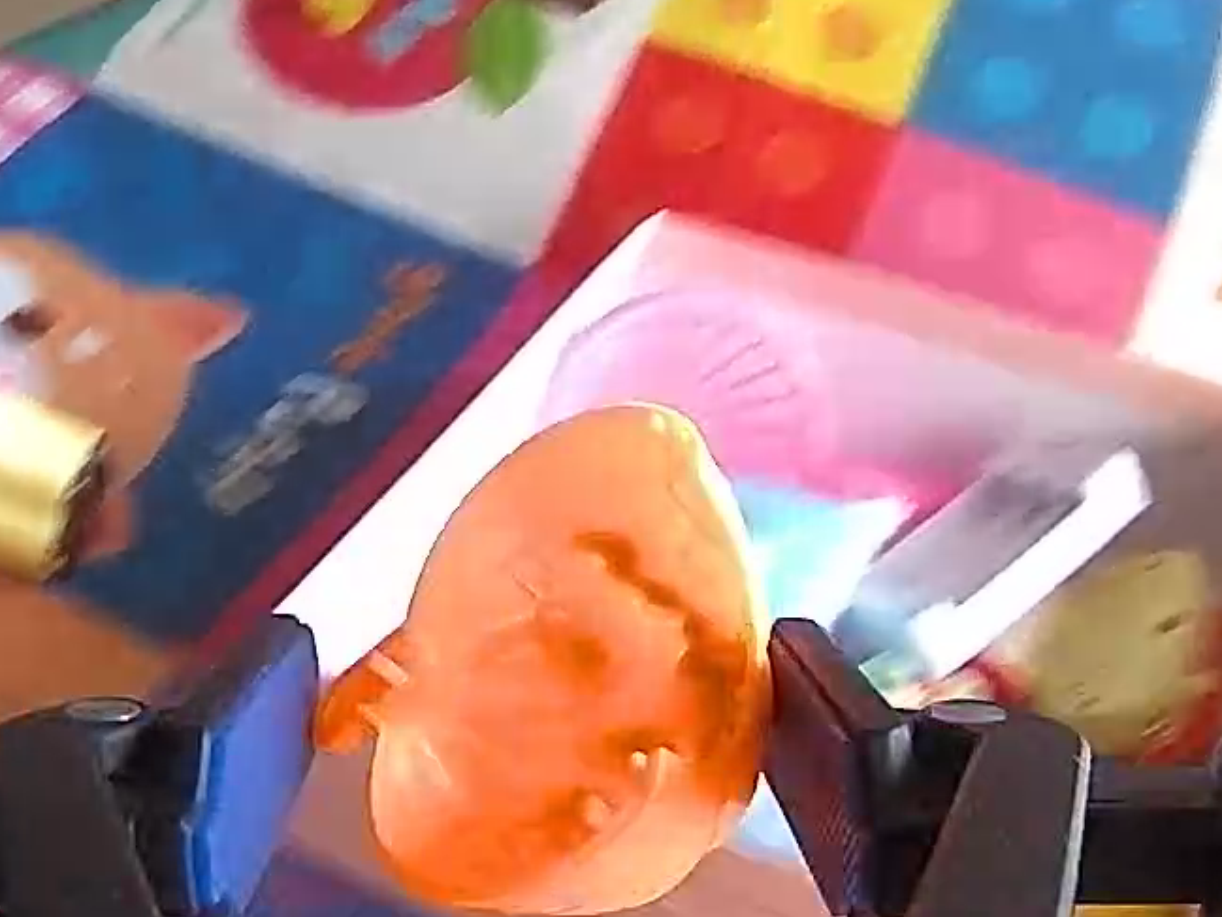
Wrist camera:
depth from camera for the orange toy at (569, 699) About 12cm
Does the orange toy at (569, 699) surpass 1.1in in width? Yep
